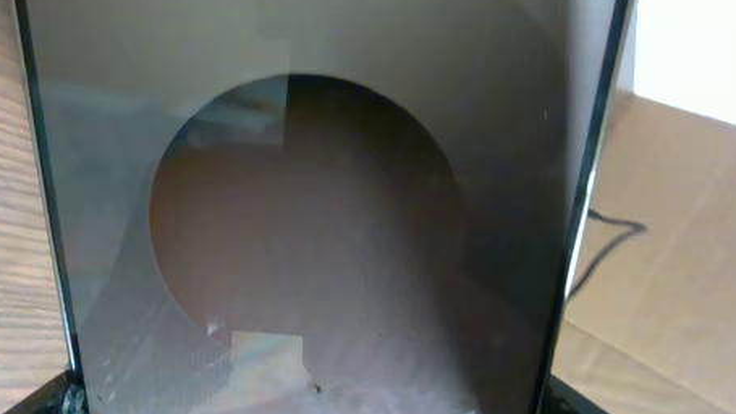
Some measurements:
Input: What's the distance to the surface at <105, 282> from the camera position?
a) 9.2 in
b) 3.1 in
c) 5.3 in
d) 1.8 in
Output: b)
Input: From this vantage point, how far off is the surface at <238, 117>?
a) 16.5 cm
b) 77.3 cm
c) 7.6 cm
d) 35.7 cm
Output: c)
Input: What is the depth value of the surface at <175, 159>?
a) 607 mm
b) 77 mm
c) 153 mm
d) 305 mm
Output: b)
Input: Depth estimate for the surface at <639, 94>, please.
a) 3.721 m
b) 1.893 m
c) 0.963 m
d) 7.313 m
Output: c)
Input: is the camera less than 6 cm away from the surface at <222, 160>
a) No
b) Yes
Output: a)
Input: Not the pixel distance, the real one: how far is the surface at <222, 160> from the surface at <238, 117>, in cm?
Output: 0.7 cm
